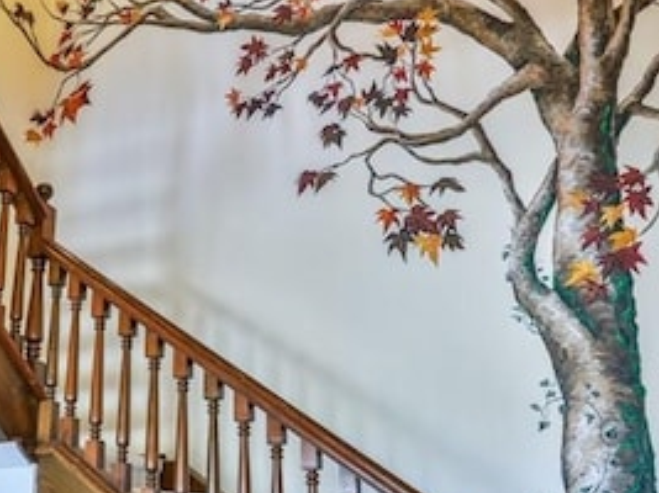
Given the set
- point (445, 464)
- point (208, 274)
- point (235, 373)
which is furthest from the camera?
point (208, 274)

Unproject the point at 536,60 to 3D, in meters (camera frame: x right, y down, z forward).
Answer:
(0.89, -0.81, 3.59)

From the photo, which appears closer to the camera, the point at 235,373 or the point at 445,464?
the point at 235,373

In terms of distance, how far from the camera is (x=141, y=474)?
3.26 meters

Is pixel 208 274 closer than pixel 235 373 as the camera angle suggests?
No

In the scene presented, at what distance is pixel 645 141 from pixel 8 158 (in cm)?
250

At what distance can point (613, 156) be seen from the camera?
11.0 feet

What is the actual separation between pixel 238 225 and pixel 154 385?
1216mm

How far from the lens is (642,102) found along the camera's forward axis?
134 inches

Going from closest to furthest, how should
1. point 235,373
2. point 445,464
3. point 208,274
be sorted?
1. point 235,373
2. point 445,464
3. point 208,274

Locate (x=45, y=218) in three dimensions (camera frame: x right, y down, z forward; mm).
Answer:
(-1113, -111, 2986)

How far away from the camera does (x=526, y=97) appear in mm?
3557

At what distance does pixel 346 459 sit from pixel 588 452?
104cm

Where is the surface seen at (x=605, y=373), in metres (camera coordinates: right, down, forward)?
(1.02, 0.48, 3.10)

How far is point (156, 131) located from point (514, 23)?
188cm

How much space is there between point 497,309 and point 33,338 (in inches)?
73.0

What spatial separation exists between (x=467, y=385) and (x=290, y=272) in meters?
0.96

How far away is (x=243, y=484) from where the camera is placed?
8.76 feet

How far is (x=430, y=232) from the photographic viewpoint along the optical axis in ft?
11.5

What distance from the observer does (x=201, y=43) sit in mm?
4297

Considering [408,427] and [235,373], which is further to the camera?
[408,427]

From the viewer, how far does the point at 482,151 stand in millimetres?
3547

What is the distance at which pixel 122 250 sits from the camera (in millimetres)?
4060
